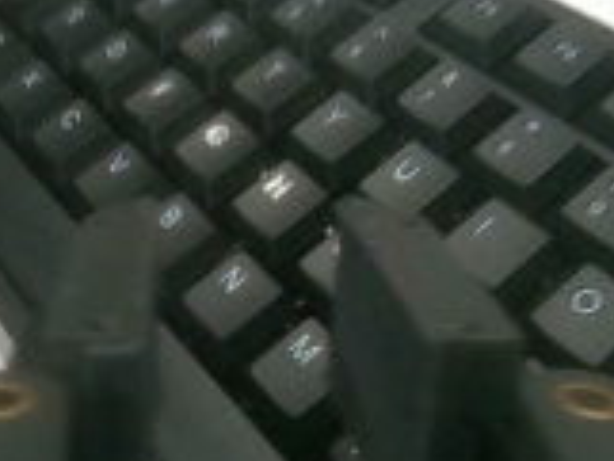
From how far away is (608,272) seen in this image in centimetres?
14.5

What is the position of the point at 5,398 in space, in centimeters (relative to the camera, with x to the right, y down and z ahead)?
(-2.4, 1.4, 6.5)

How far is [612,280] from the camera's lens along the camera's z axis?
0.458 ft

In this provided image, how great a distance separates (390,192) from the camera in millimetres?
153

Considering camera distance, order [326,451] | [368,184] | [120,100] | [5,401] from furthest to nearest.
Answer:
[120,100] > [368,184] > [326,451] > [5,401]

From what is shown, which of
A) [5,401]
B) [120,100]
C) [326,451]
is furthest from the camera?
[120,100]

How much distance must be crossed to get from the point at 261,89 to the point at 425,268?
0.092 metres

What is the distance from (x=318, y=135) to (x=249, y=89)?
0.065 ft

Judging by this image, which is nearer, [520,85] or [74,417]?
[74,417]

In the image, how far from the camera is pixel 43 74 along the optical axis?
0.184 m

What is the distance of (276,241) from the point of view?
0.495 feet

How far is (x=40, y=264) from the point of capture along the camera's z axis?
15.7 centimetres

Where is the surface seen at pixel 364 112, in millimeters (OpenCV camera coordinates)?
(10, -23, 164)

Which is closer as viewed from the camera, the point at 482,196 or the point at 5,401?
the point at 5,401

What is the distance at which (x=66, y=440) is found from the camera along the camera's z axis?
6.1cm

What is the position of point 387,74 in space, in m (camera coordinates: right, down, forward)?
(0.015, -0.031, 0.169)

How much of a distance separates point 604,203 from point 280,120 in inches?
2.41

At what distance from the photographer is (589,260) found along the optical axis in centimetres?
14.6

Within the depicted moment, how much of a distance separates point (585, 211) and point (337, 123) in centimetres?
4.7

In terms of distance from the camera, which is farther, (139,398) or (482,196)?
(482,196)

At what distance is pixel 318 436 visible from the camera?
5.22 inches

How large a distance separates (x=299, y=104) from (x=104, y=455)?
4.42 inches
